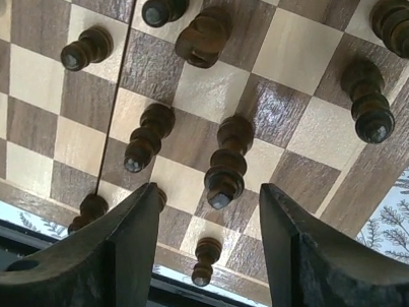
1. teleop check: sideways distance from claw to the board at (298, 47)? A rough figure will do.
Right 4 centimeters
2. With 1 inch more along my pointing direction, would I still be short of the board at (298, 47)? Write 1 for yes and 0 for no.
1
